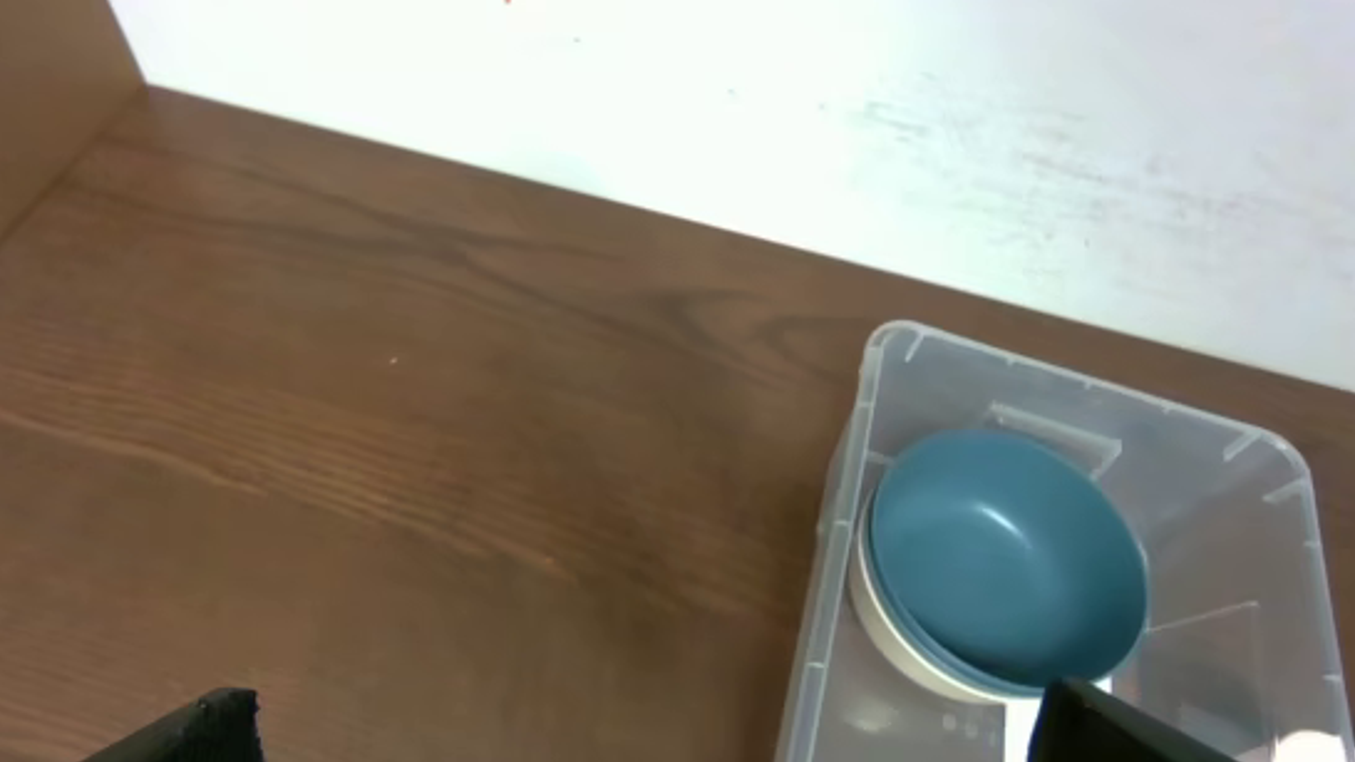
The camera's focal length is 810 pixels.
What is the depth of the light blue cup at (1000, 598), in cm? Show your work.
Physical span ≈ 16.0 cm
Edge pixels: (1000, 433), (1000, 701)
Span in pixels = 701 - 433 = 268 px
Depth = focal length × physical span / span in pixels = 810 × 16.0 / 268 = 48.4 cm
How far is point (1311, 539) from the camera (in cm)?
44.8
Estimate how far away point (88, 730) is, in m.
0.46
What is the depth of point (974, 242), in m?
0.66
